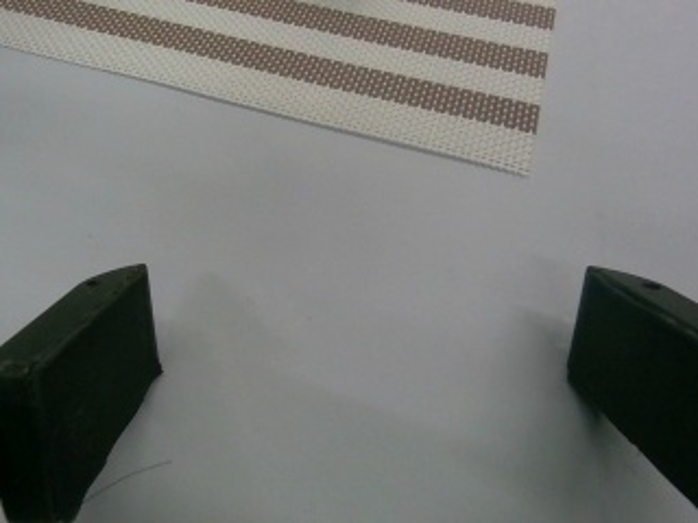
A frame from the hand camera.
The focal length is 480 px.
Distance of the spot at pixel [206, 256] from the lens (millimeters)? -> 97
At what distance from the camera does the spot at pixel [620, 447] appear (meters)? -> 0.084
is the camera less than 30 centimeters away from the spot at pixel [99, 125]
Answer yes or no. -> Yes
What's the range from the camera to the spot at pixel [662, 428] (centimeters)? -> 7.0
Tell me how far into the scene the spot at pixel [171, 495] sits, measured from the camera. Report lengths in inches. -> 3.4
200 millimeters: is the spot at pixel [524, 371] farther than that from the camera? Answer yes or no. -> No
